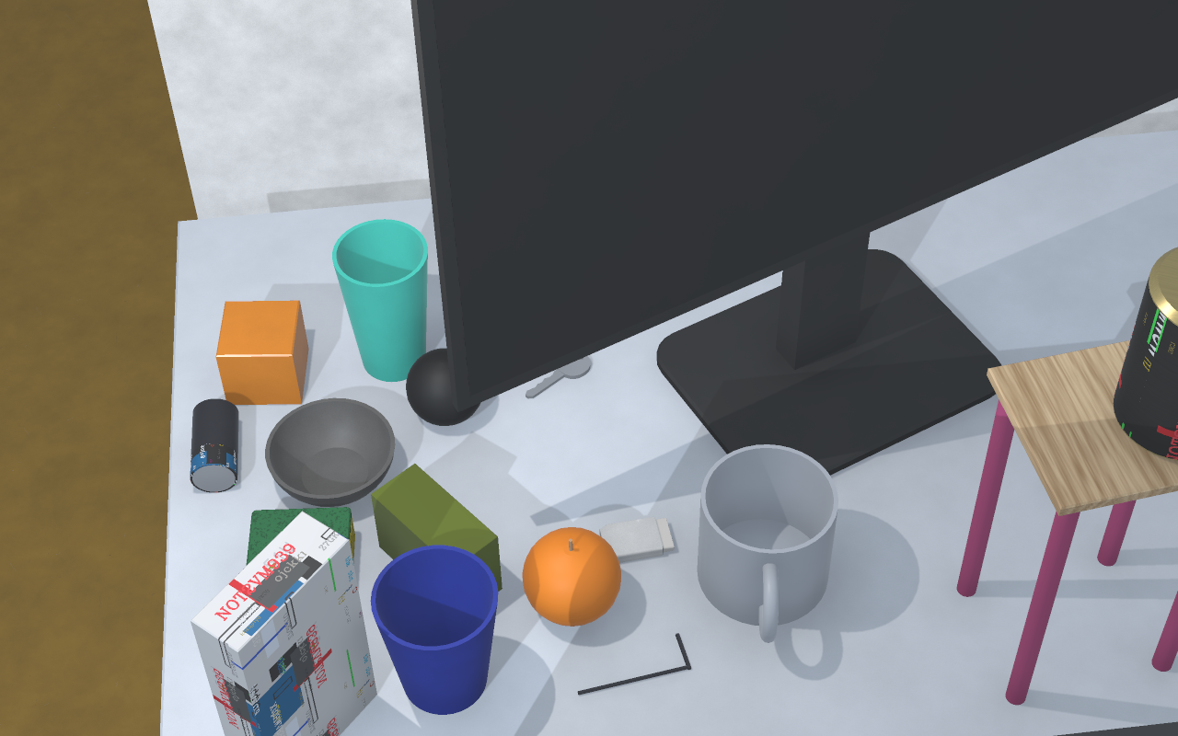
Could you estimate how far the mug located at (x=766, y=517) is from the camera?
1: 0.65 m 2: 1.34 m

2

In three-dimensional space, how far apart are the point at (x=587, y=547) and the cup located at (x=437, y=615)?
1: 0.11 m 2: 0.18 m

1

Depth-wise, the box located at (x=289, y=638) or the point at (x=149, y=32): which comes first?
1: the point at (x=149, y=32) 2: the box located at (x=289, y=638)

2

